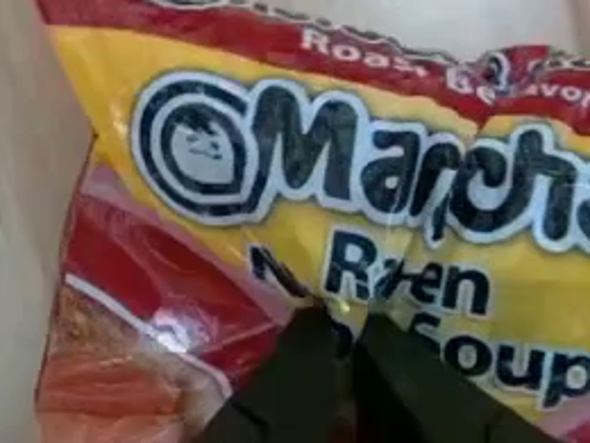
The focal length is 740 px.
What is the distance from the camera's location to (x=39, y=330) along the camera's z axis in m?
0.148

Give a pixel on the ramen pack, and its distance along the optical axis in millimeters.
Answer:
(459, 264), 99 millimeters

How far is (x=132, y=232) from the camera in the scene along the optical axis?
11.0 cm

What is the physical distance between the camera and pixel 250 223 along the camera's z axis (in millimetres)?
101

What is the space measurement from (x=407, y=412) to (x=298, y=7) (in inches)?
3.48

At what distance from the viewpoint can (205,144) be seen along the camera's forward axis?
3.96 inches

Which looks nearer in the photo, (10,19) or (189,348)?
(189,348)

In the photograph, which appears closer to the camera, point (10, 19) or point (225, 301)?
point (225, 301)

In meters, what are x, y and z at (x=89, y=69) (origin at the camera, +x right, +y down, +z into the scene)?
(-0.029, -0.021, 0.101)

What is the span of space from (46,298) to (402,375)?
0.295 ft

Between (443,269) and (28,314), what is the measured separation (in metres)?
0.089

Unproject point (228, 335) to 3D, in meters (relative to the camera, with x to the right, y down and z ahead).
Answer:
(-0.010, 0.017, 0.110)

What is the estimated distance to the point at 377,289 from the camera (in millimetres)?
100

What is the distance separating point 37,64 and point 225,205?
63 mm

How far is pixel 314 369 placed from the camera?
84mm

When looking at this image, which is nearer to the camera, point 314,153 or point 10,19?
point 314,153

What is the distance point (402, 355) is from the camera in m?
0.089

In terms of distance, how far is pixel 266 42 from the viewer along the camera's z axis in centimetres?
10.1
